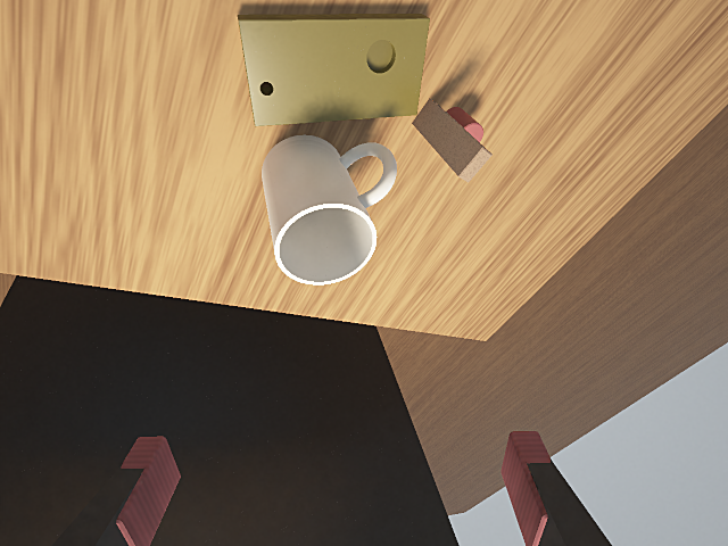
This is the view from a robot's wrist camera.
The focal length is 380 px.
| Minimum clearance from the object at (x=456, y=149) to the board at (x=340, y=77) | 1.0 cm |
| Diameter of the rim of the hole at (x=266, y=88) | 0.9 cm |
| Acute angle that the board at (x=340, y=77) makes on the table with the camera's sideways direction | 2° |
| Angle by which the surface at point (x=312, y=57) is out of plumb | 90° |
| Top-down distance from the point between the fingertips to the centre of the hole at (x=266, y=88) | 2.7 cm |
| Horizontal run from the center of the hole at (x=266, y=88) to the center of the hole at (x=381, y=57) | 8.4 cm |
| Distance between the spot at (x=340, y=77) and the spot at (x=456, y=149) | 9.8 cm |
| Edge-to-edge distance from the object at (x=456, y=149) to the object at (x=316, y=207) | 3.5 cm |
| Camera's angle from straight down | 46° |
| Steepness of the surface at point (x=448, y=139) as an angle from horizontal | 90° |
